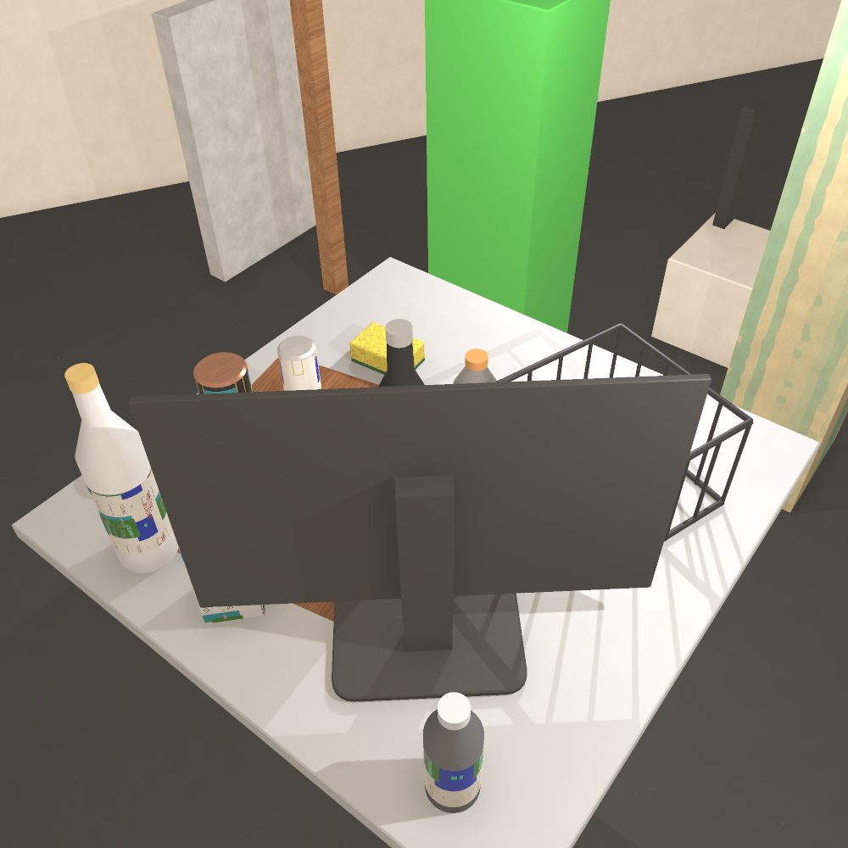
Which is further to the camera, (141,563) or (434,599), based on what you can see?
(141,563)

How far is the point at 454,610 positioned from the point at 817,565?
1.347 meters

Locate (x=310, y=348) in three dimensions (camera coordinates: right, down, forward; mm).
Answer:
(-156, -105, 1177)

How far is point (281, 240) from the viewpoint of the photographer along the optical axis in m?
3.015

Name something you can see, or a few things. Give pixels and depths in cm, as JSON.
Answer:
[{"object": "bottle", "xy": [453, 754], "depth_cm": 77.5}]

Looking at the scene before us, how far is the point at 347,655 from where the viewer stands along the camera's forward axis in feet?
3.202

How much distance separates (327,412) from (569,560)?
33.1cm

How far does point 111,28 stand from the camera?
2.924 metres

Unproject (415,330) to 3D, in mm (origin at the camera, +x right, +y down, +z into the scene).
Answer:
(-13, -156, 1418)

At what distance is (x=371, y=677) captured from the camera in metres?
0.956

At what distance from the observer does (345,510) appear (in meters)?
0.840

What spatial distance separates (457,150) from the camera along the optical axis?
6.906 ft

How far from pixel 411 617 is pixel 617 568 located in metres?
0.230

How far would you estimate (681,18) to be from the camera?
12.202 feet

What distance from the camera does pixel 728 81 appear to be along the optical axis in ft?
13.044

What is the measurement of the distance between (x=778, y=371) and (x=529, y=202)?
27.39 inches

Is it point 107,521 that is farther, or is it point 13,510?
point 13,510

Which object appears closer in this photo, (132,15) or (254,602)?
(254,602)
